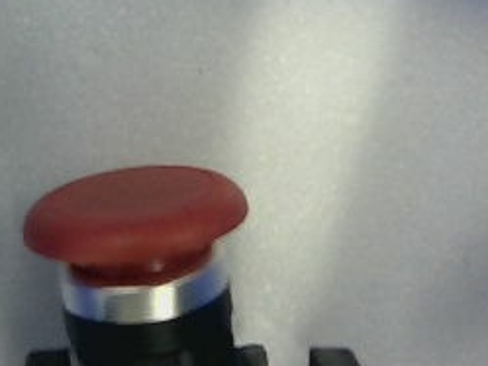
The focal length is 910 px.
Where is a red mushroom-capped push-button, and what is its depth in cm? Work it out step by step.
Pixel: (138, 210)
Opposite edges: (24, 235), (244, 218)
Apparent size = √((244 - 24)² + (235 - 218)²) = 221 px
True size ≈ 3.7 cm
Distance from the camera = focal length × true size / apparent size = 910 × 3.7 / 221 = 15.2 cm
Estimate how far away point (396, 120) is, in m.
0.177
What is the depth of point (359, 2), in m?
0.174
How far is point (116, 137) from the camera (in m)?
0.177
